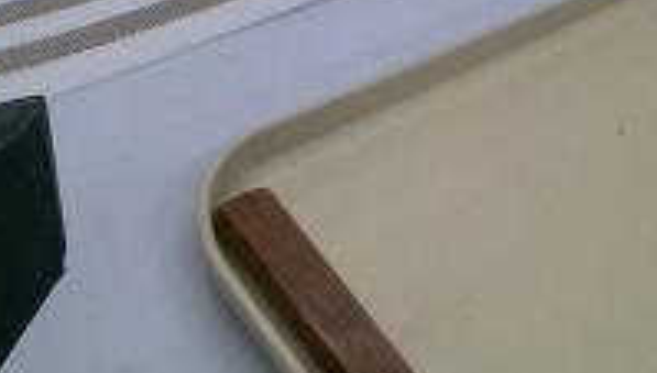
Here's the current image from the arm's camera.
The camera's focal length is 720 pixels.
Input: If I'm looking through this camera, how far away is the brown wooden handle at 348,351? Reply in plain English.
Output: The distance between the lens and the brown wooden handle at 348,351 is 156mm.
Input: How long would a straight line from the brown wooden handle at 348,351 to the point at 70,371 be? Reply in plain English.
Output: The distance from the brown wooden handle at 348,351 to the point at 70,371 is 60mm.
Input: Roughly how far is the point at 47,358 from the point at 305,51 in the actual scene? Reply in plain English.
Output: The point at 47,358 and the point at 305,51 sit about 129mm from each other.
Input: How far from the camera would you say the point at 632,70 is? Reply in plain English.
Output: From where the picture was taken, the point at 632,70 is about 262mm away.
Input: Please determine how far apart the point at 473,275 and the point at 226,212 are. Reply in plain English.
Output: From the point at 473,275 to the point at 226,212 it is 67mm.
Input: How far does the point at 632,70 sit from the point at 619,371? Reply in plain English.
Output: Taking depth into account, the point at 619,371 and the point at 632,70 are 127mm apart.
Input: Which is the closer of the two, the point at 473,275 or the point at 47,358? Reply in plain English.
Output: Looking at the point at 473,275 and the point at 47,358, the camera sits closer to the point at 47,358.
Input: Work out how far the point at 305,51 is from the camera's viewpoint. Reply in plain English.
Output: The distance between the lens and the point at 305,51 is 242mm.
